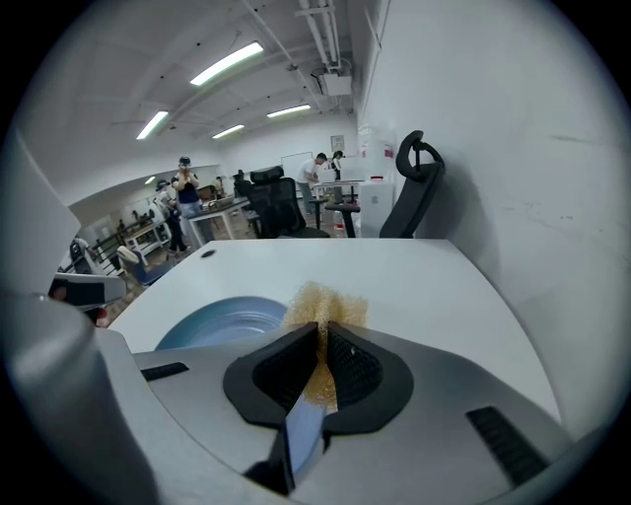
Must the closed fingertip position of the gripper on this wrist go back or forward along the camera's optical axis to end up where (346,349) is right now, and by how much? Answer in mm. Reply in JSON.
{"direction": "back", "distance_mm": 29}

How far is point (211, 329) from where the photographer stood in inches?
7.54

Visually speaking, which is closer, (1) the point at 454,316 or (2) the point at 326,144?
(1) the point at 454,316

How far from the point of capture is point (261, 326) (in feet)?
0.651

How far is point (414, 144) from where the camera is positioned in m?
0.419

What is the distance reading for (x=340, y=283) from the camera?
0.278m

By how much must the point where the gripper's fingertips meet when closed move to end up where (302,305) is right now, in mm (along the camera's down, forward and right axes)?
(-9, 13, -10)

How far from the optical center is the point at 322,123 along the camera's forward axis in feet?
12.532

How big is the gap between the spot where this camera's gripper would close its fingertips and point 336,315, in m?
0.019

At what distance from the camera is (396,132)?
2.892 ft

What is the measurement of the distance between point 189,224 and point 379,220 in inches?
100.86

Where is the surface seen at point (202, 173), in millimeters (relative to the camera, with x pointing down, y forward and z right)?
(-2778, 4032, -4207)

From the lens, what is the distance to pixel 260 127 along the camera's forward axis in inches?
154.45

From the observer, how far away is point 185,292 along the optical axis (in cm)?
28.3

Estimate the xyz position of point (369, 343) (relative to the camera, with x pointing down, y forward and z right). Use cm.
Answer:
(5.0, 7.2, 2.5)

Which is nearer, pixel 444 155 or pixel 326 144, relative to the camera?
pixel 444 155

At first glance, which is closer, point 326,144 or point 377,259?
point 377,259

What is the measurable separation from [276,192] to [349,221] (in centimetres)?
86.6

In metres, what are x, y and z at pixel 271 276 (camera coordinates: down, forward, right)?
(0.054, 0.316, -0.112)

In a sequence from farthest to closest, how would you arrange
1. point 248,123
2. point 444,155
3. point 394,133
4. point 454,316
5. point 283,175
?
1. point 248,123
2. point 283,175
3. point 394,133
4. point 444,155
5. point 454,316

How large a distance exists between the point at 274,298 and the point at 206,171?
642.6 centimetres

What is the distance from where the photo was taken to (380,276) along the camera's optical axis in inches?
11.11

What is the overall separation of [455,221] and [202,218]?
249.6 cm

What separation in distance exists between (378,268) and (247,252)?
1.237 ft

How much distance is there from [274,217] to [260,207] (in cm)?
16.7

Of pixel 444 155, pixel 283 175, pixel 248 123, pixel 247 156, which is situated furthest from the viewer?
pixel 247 156

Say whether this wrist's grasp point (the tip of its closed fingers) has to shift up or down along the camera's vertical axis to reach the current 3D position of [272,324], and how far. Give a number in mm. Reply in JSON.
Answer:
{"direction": "down", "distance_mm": 53}
